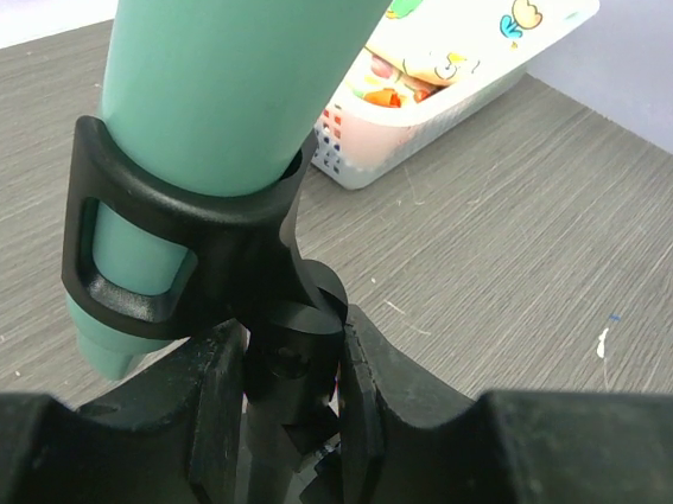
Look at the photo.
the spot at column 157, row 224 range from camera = 8.3 centimeters
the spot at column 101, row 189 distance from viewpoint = 8.2 centimeters
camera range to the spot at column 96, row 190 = 8.2 centimeters
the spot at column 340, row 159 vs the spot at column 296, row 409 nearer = the spot at column 296, row 409
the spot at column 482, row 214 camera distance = 43.2 centimeters
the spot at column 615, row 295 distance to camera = 40.0 centimeters
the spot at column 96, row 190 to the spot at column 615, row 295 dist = 40.6 centimeters
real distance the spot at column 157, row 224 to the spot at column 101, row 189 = 1.1 centimeters
